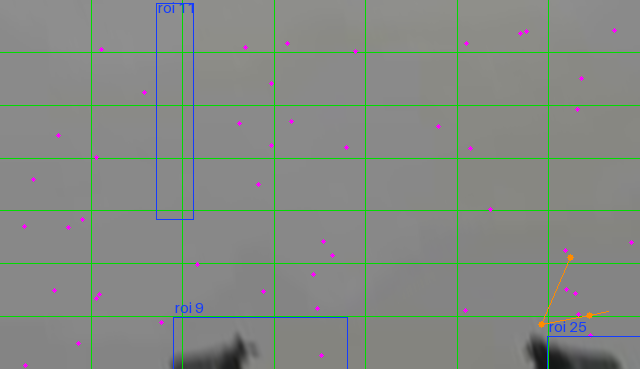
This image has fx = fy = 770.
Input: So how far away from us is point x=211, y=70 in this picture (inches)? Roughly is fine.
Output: 27 inches
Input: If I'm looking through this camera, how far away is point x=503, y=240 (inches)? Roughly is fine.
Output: 27 inches
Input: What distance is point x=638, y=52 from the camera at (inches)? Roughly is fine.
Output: 28 inches
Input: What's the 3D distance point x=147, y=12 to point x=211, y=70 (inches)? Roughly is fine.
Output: 3 inches
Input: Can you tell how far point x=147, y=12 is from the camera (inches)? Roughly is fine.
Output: 28 inches
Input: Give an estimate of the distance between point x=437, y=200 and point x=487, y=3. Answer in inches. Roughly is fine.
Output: 8 inches
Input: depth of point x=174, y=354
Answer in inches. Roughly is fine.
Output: 25 inches
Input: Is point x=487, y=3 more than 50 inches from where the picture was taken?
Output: no
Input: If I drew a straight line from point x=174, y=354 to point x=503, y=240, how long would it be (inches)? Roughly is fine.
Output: 12 inches
